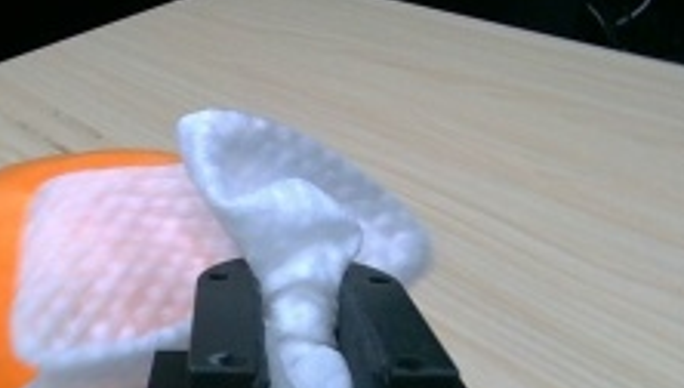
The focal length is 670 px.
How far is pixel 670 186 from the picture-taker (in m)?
0.371

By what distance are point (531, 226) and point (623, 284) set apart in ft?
0.166

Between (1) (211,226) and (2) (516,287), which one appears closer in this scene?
(1) (211,226)

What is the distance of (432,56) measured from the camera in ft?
1.675

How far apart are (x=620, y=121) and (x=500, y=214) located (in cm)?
12.8

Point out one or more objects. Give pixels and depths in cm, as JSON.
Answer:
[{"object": "crumpled white tissue", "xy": [297, 226], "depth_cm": 10.4}]

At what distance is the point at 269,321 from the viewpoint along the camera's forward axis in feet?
0.308

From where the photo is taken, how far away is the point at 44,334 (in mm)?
92

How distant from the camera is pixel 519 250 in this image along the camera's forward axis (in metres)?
0.322

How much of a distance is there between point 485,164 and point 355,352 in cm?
31.0

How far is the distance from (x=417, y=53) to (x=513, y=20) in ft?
4.339

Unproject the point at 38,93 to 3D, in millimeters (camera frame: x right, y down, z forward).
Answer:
(-217, -73, 461)

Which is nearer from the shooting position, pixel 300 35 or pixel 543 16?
pixel 300 35

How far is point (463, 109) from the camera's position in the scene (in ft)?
1.451

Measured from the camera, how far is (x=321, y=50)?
52.4 centimetres

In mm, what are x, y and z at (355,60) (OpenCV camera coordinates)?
(8, -96, 508)

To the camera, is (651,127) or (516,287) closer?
(516,287)

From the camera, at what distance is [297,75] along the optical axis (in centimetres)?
48.5
